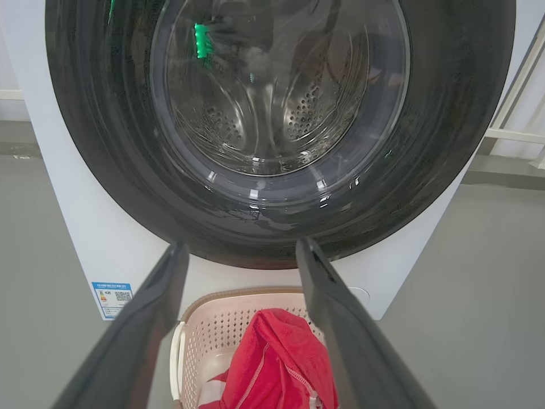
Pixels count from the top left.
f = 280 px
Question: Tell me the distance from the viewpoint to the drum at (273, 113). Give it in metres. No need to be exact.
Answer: 0.34 m

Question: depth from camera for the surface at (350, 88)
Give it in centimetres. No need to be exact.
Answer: 33 cm

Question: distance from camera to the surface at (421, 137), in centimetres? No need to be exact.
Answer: 32 cm

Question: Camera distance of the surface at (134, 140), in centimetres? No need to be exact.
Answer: 30 cm

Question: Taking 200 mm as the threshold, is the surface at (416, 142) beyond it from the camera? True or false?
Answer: true

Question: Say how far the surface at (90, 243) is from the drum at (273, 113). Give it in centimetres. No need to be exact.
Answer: 32 cm

